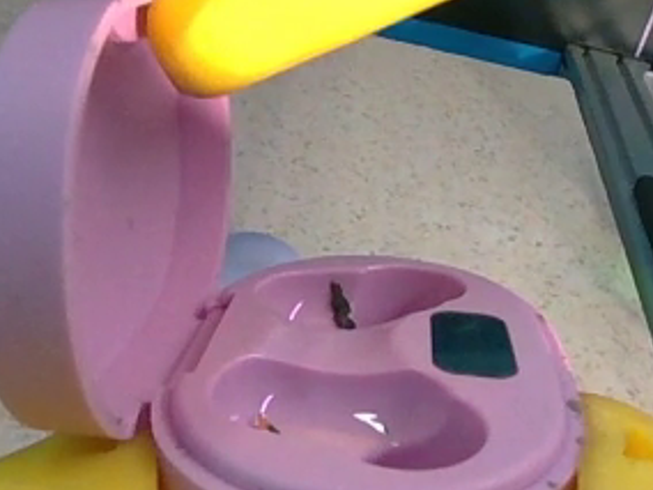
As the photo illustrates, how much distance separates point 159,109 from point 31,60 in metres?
0.029

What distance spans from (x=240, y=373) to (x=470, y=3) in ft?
2.275

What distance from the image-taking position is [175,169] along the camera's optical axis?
0.101 metres

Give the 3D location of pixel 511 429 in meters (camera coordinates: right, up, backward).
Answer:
(0.015, -0.015, -0.074)

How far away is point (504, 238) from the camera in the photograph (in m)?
0.494

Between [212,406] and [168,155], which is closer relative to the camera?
[212,406]

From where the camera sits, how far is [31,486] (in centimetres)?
7.4

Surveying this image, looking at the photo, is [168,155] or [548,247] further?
[548,247]

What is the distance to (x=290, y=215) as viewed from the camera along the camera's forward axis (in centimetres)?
47.1

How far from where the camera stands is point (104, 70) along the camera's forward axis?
0.259 ft

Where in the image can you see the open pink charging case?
[364,449]

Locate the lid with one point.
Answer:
(83, 203)

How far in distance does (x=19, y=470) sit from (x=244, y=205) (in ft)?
1.305

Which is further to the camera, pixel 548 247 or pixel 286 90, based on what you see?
pixel 286 90

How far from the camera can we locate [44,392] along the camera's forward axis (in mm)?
70

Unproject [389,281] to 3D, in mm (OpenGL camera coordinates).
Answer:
(7, -4, -99)

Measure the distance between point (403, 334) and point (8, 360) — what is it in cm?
3.5

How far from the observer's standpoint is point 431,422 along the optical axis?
78 mm

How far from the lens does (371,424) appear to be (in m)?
0.079
